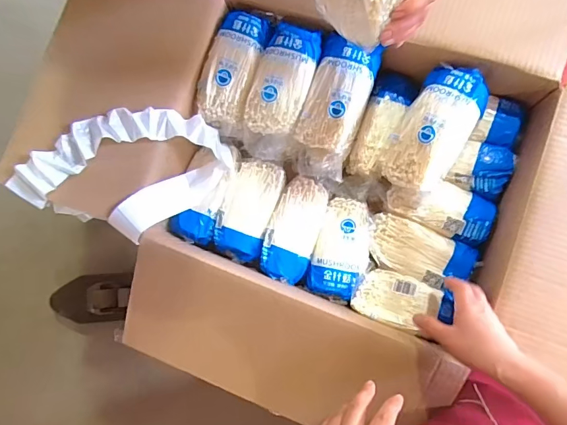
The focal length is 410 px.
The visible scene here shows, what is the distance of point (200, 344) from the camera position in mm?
609

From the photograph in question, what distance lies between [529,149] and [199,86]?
47.1 cm

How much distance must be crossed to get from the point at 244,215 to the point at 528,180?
0.399 m

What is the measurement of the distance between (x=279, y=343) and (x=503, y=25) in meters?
0.524

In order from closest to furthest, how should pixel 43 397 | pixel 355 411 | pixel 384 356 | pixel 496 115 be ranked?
pixel 355 411, pixel 384 356, pixel 496 115, pixel 43 397

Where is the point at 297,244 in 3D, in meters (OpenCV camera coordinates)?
(0.021, 0.050, 0.626)

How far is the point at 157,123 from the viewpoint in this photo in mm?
563

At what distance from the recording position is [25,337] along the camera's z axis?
148.4 cm

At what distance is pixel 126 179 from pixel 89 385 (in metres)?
1.167

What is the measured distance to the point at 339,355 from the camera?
54.4cm

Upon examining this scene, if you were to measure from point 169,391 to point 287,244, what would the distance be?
1.000m

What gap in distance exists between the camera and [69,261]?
1.463 meters

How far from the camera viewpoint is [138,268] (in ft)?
1.936

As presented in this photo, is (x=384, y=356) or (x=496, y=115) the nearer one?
(x=384, y=356)

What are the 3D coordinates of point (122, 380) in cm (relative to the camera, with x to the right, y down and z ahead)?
(-55.3, 58.0, 141.6)

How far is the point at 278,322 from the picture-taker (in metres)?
0.554

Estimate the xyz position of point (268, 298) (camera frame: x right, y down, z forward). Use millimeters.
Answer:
(-19, 115, 546)

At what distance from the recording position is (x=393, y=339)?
517 mm

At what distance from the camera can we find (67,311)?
1.296 meters

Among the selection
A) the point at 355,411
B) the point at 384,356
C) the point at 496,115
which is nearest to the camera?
the point at 355,411

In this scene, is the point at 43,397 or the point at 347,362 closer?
the point at 347,362

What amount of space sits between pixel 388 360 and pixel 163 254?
33.5 cm

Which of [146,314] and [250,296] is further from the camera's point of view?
[146,314]
